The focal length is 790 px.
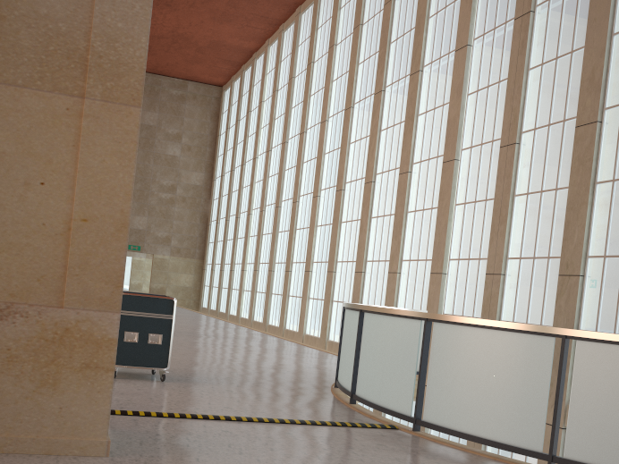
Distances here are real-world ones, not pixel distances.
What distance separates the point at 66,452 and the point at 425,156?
20672 millimetres

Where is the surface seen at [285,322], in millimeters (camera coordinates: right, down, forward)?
(-1194, 4546, 39628)

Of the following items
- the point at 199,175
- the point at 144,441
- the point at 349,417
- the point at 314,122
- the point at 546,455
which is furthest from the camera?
the point at 199,175

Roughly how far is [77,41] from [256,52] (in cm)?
4656

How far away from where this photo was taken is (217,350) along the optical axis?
22.2 metres

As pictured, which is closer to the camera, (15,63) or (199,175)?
(15,63)

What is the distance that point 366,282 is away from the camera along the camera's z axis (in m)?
30.3

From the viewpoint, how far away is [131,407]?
433 inches

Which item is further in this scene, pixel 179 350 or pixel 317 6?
pixel 317 6

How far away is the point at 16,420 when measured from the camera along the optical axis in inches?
299

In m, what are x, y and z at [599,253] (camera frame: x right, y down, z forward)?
(6.45, 0.48, 17.52)

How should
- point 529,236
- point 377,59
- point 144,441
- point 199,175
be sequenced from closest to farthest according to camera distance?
1. point 144,441
2. point 529,236
3. point 377,59
4. point 199,175

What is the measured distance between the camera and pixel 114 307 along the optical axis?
7.93m

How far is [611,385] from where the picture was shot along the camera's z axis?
9050 mm

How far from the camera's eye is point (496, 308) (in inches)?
826

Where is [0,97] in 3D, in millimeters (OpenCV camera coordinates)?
(-2932, -1261, 7734)

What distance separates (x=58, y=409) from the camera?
772 centimetres

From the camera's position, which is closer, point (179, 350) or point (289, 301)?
point (179, 350)

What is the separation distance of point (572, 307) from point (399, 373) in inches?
298

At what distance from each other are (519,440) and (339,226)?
24207mm

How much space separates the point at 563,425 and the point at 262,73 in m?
37.2

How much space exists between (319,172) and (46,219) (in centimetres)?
2958

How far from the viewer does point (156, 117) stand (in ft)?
203
